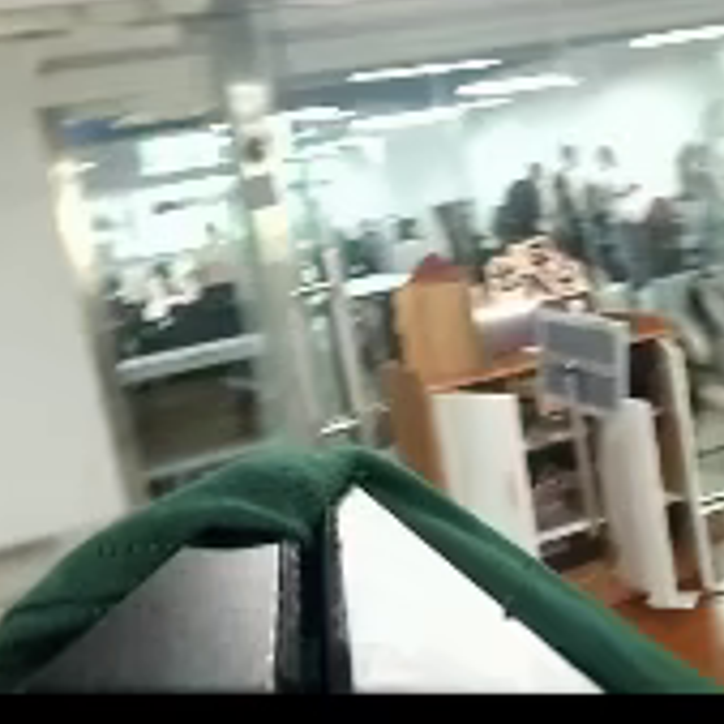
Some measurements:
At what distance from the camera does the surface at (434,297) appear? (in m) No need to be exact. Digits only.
2.7
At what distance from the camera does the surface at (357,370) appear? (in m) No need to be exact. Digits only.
2.8
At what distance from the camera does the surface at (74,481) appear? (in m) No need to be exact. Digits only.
2.5
